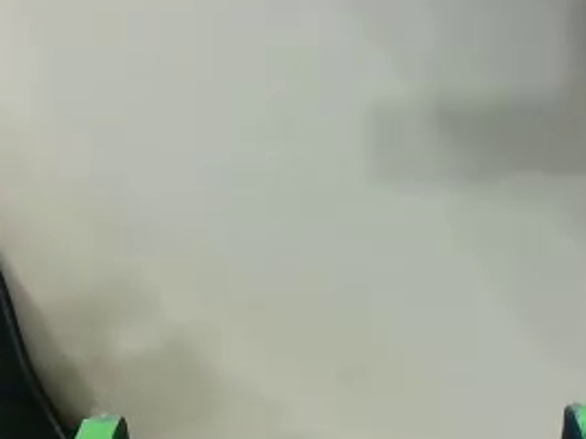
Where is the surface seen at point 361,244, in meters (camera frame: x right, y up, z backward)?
(0.027, -0.010, -0.317)

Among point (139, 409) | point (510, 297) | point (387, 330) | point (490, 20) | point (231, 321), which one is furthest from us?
point (139, 409)

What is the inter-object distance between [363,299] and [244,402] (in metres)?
0.08

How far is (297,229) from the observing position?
0.32m

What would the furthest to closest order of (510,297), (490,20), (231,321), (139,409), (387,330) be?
(139,409), (231,321), (387,330), (510,297), (490,20)

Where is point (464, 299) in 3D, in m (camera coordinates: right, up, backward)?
(0.068, -0.032, -0.311)

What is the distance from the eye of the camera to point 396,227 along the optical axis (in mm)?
310

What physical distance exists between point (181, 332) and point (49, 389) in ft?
0.31

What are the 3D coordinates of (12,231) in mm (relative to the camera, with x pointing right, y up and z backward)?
(-137, -6, -374)

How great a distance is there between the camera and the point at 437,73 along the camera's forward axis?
285 mm

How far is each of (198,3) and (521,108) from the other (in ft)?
0.43

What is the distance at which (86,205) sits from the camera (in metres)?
0.35

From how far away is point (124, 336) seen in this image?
37.1 centimetres

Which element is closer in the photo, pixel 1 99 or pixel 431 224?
pixel 431 224

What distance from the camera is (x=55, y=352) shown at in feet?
1.28

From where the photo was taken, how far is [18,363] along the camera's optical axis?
364 millimetres

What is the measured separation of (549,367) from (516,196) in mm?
74

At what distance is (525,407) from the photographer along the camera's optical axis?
1.042 feet

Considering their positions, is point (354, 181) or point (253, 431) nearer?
point (354, 181)

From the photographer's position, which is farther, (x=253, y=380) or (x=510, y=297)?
(x=253, y=380)

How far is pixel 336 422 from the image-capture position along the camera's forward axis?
13.76 inches

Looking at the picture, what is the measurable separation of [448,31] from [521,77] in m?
0.03

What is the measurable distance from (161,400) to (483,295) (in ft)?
0.55
